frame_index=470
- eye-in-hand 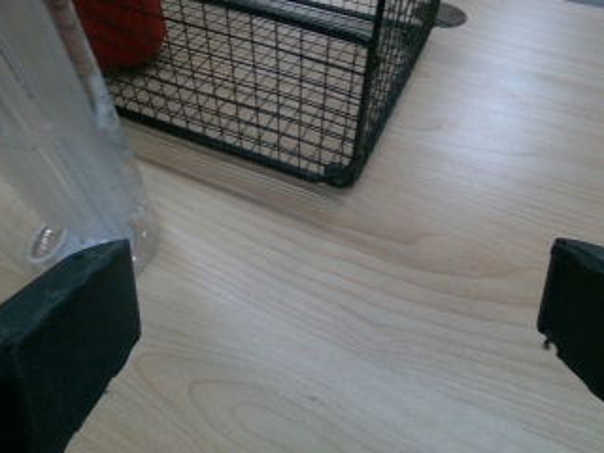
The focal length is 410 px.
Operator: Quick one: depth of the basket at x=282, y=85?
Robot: 31.5 cm
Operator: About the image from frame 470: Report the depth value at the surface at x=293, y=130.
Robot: 28.5 cm
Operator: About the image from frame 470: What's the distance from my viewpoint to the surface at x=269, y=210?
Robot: 24.5 cm
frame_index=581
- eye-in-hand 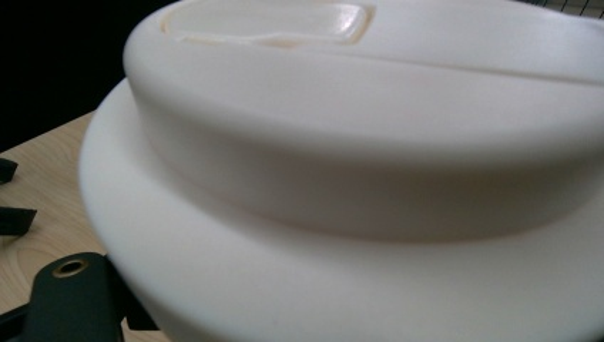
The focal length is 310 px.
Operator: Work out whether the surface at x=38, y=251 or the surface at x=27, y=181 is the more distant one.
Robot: the surface at x=27, y=181
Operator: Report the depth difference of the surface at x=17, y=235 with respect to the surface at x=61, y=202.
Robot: -4.3 cm
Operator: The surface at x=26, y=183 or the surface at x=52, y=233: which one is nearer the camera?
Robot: the surface at x=52, y=233
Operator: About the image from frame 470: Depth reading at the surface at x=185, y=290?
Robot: 21.4 cm
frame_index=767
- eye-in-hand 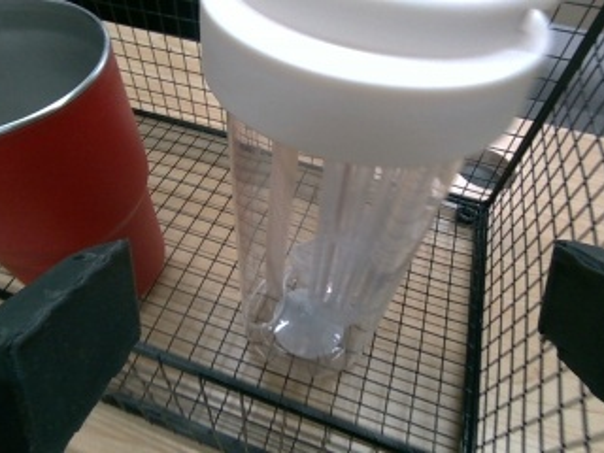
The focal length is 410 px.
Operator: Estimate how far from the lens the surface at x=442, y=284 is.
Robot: 25.5 cm
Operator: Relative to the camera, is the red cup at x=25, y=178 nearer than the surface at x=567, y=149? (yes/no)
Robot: yes
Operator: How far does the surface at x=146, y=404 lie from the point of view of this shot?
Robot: 19.3 cm
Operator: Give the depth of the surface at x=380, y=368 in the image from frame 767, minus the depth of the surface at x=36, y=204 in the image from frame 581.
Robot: -9.2 cm
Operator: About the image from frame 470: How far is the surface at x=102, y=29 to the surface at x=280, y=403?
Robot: 27.5 cm
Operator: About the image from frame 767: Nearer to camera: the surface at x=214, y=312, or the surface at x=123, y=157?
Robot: the surface at x=123, y=157
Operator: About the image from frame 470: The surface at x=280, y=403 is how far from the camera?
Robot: 18.3 cm
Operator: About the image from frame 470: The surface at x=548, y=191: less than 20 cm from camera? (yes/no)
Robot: no
